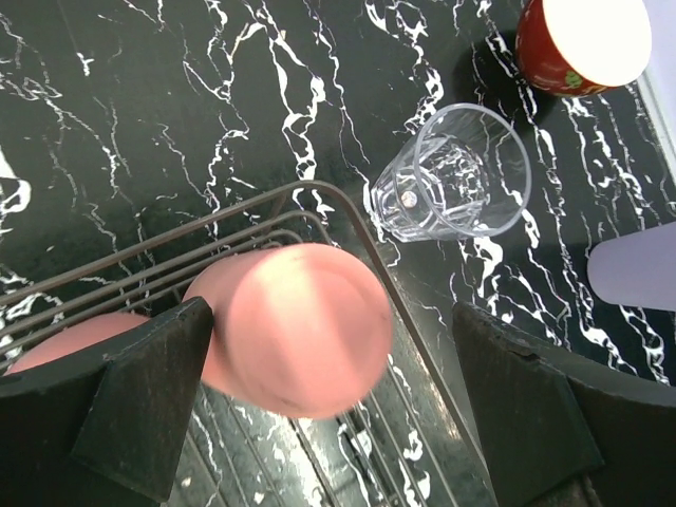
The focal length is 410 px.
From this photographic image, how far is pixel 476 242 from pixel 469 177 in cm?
6.7

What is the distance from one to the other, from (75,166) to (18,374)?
22.7 cm

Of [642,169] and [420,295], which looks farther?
[642,169]

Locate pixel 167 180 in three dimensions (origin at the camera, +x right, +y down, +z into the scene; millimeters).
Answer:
(-117, -53, 278)

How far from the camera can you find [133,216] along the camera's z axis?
10.62 inches

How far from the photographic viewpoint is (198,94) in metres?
0.291

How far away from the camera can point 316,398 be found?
5.37 inches

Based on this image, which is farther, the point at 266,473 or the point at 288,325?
the point at 266,473

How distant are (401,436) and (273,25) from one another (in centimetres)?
32.9

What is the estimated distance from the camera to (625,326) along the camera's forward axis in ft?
1.293

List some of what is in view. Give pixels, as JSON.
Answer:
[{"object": "glass", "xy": [301, 327]}]

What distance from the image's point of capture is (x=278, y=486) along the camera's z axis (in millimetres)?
280

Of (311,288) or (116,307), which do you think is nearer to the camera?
(311,288)

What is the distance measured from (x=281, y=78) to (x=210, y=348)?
0.769 ft

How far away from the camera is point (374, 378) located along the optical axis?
14.6 cm

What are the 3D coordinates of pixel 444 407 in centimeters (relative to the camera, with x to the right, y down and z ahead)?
(8.3, 11.9, 32.5)

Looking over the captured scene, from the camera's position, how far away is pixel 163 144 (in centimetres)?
28.0

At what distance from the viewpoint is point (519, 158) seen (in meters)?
0.267
